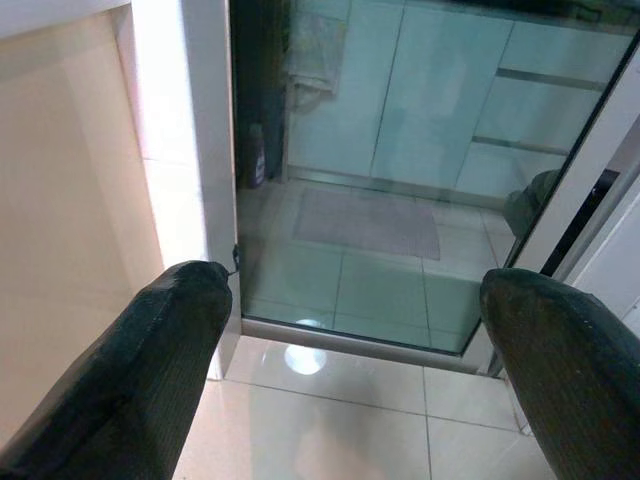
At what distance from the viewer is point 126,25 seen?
0.461 meters

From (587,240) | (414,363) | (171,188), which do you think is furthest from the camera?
(414,363)

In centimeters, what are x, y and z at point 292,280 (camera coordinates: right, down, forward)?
(-7.7, 10.3, 102.0)

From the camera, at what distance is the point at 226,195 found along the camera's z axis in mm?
740

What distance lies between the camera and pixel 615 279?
74.0 cm

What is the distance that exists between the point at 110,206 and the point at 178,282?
0.507m

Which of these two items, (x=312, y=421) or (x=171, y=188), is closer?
(x=171, y=188)

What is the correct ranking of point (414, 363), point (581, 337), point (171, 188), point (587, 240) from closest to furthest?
point (581, 337) < point (171, 188) < point (587, 240) < point (414, 363)

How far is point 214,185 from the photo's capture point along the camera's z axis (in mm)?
662

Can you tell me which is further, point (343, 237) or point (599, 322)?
point (343, 237)

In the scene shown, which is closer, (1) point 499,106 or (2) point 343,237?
(1) point 499,106

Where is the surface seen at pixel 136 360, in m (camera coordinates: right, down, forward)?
(-0.029, 0.019, 0.062)

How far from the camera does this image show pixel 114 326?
6.7 cm

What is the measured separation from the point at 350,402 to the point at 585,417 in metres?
0.918

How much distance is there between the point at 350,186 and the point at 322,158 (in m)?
0.088

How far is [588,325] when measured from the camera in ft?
0.222

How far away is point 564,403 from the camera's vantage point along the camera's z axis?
0.069 meters

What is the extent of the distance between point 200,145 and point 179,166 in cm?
4.5

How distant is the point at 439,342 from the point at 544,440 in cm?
109.1

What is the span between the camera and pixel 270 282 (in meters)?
1.031

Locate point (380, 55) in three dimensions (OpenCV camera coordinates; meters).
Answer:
(0.097, -0.310, 0.686)

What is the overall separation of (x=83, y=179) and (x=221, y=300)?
1.486 ft

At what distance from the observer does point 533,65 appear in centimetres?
64.8
